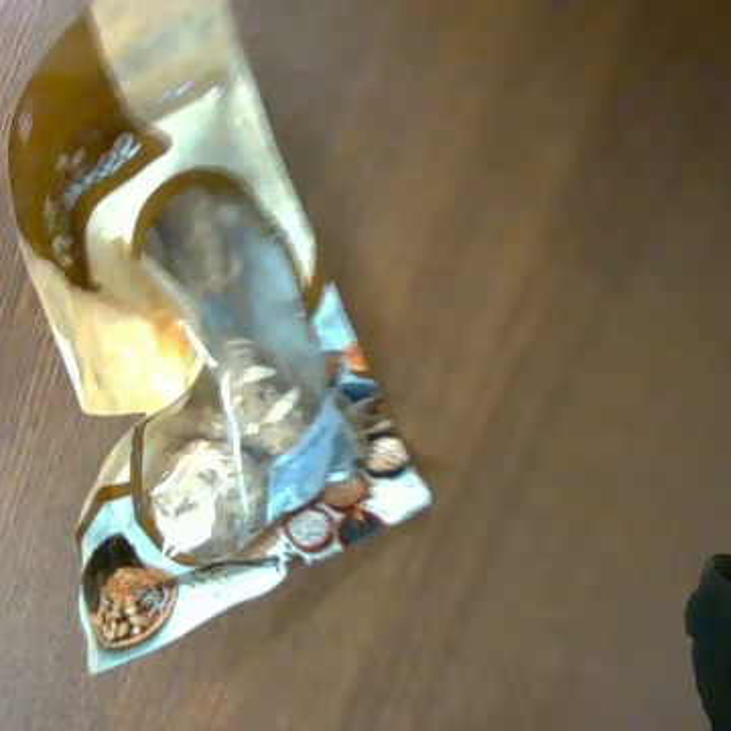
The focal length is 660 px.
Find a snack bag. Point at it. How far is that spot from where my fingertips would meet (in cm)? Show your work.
Where the fingertips would meet: pixel (352, 600), depth ≈ 9.5 cm
Snack bag: pixel (260, 474), depth ≈ 22.8 cm
Ahead = object depth - fingertip depth = 22.8 - 9.5 = 13.3 cm
Right of the fingertips ≈ -3.3 cm
Down from the fingertips ≈ 0.3 cm
Total distance = √(ahead² + right² + down²) = √(13.3² + (-3.3)² + 0.3²) = 13.7 cm
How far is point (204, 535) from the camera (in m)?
0.223
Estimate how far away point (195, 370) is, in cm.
22.1
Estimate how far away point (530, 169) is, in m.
0.281
